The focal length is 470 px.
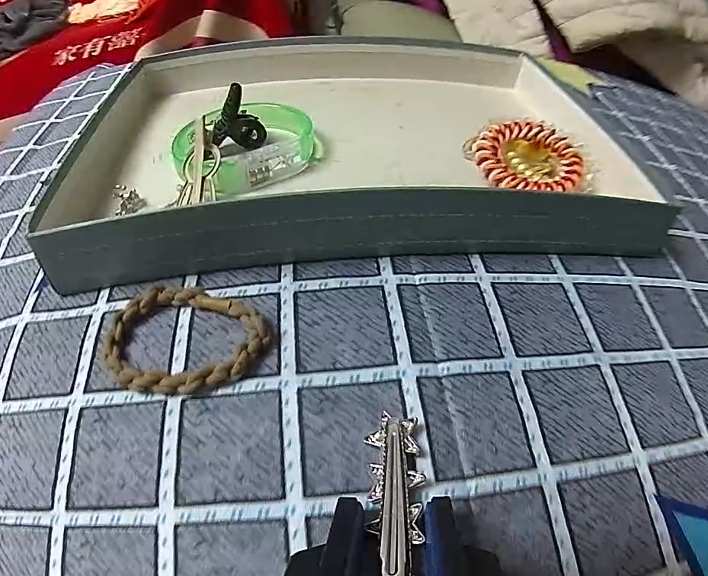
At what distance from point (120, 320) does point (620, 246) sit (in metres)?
0.221

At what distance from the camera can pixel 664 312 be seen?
0.606 ft

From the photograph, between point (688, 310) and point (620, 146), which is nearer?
point (688, 310)

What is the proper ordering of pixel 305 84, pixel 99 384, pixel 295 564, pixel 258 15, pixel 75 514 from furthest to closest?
pixel 258 15 > pixel 305 84 > pixel 99 384 > pixel 75 514 > pixel 295 564

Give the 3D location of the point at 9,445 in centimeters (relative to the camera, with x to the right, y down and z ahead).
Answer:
(-12.5, 4.7, 12.9)

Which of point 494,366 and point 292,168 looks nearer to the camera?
point 494,366

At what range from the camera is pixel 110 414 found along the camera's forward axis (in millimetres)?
140

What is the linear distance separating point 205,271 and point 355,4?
2.532 ft

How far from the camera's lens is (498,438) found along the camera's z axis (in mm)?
138

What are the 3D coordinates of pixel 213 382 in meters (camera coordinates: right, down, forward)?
(-0.046, 0.029, 0.145)

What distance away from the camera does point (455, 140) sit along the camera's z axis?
0.876 ft

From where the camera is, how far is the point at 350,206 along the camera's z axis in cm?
17.1

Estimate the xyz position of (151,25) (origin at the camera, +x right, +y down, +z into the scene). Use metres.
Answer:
(-0.378, -0.509, 0.725)

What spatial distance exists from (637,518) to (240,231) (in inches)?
6.73

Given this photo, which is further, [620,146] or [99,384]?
[620,146]

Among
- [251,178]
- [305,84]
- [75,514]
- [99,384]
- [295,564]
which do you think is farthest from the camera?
[305,84]

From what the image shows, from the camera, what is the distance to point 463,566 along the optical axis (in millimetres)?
78

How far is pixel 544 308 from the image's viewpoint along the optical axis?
180 mm

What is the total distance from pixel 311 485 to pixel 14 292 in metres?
0.167

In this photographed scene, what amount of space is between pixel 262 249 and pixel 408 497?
0.347ft

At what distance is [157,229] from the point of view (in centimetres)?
16.2

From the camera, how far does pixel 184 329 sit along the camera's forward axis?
0.541 ft

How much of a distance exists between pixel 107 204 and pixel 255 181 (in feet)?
0.258
